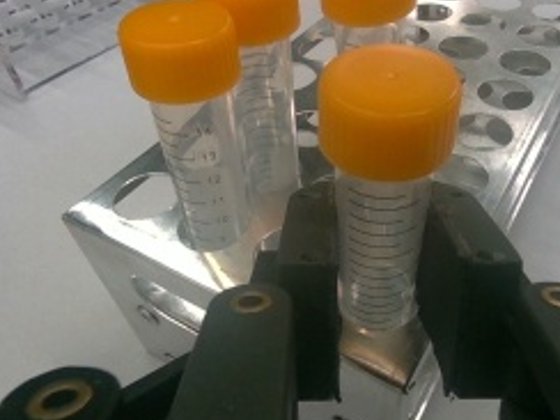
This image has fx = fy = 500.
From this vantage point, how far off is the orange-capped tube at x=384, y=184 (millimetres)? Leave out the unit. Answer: 72
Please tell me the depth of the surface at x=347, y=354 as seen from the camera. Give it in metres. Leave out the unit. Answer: 0.101
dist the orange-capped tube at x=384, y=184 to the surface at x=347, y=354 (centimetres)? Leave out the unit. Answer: 4.4
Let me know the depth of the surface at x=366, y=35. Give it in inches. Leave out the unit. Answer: 4.2
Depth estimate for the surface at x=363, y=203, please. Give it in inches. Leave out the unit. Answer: 3.0
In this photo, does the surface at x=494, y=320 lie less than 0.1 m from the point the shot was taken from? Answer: Yes
